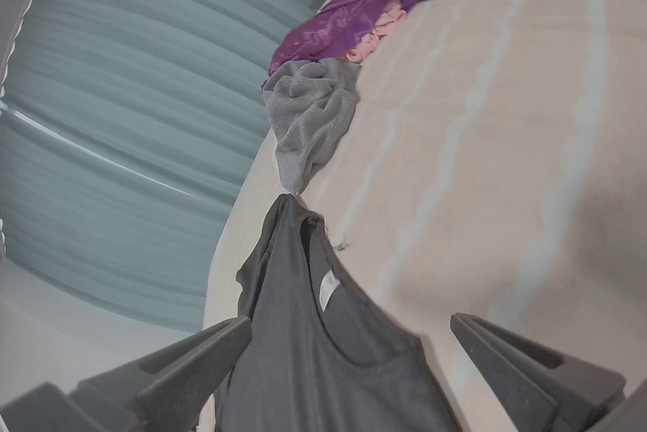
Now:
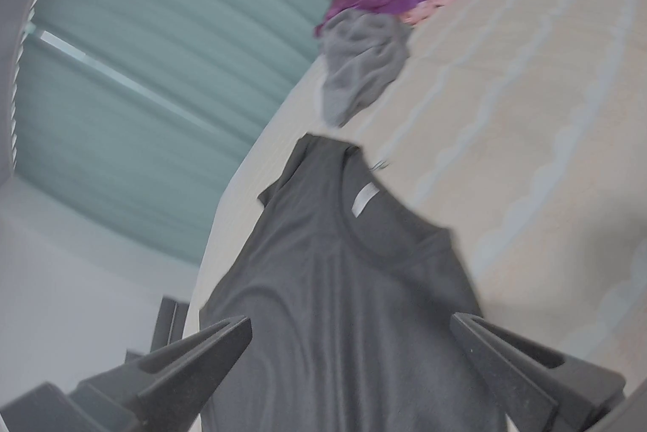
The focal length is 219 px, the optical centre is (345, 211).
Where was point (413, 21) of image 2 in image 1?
[359, 59]
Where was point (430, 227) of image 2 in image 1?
[400, 334]
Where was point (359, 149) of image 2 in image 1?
[320, 221]
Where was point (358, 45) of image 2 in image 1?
[301, 101]
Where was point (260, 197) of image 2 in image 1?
[238, 275]
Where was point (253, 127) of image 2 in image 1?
[231, 186]
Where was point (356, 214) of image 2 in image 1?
[323, 307]
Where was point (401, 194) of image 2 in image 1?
[366, 284]
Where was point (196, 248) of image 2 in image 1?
[197, 313]
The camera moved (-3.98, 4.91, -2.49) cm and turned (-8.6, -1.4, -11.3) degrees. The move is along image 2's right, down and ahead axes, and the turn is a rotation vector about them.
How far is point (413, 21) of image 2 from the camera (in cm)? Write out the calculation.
Match in image 1: (359, 59)
Lens distortion: too large to triangulate
Estimated depth ≈ 32.5 cm
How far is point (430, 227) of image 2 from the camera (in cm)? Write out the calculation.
Match in image 1: (400, 334)
Lens distortion: too large to triangulate
Estimated depth ≈ 15.3 cm
